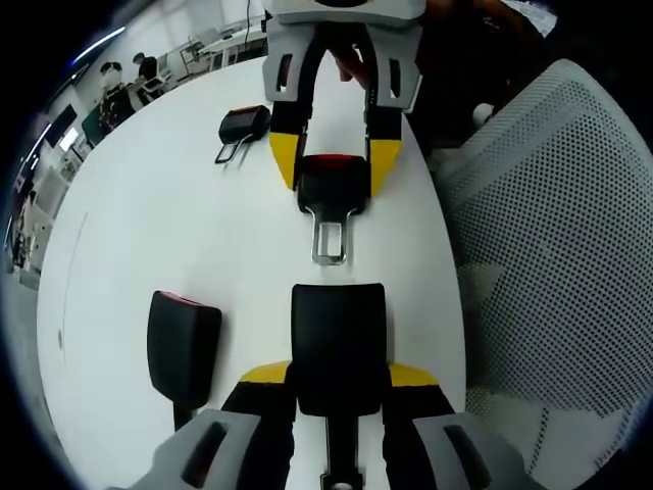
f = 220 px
- How far back from the lens is point (425, 357)?
- approx. 127mm
- How far back from the lens is point (373, 169)?
- approx. 136mm
- How far back from the lens is point (404, 323)?
- approx. 135mm
- How far back from the lens is point (420, 282)?
- approx. 145mm
- How far back from the lens is point (317, 234)?
- approx. 144mm
- How far back from the lens is point (436, 223)?
- approx. 161mm
